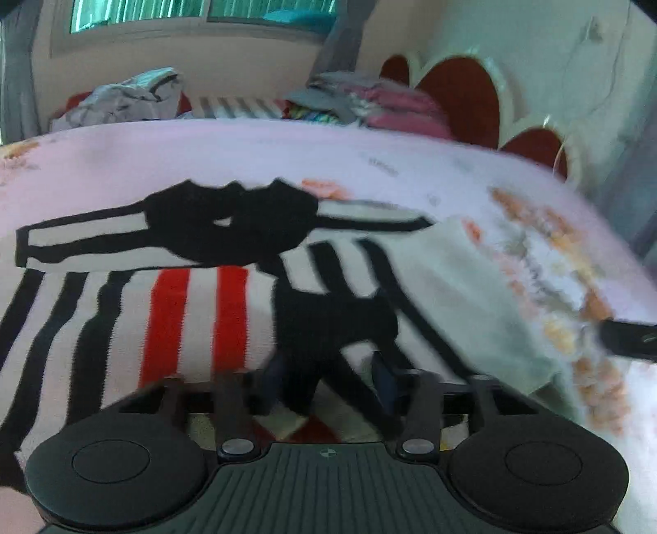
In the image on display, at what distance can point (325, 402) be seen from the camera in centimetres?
13.5

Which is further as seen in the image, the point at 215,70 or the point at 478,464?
the point at 215,70

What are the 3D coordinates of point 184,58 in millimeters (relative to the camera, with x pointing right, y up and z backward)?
(-763, 1185, -1145)

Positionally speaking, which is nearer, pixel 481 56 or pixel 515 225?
pixel 515 225

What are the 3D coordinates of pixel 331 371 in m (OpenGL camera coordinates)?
(0.001, -0.042, -0.142)

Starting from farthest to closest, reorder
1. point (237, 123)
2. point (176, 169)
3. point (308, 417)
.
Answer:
1. point (237, 123)
2. point (176, 169)
3. point (308, 417)

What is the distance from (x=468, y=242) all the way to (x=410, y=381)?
21.0 centimetres

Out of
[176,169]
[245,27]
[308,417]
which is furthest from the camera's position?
[245,27]

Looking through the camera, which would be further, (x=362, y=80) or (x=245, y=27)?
(x=245, y=27)

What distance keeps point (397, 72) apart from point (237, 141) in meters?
1.717

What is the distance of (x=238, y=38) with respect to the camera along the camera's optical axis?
3.973ft

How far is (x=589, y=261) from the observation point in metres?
0.402

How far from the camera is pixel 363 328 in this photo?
0.547 feet

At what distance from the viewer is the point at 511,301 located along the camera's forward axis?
237 mm

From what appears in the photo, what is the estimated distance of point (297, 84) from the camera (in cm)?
154.9

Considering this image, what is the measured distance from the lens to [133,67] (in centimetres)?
103.2

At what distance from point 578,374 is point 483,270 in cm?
14.8

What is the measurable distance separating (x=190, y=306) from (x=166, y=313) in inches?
0.51

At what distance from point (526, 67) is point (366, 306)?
1.494 metres

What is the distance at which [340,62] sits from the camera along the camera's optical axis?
4.931ft

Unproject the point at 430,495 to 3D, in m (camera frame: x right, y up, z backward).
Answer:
(0.019, -0.040, -0.046)

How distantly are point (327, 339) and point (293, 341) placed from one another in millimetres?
18

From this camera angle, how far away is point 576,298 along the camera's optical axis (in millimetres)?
305
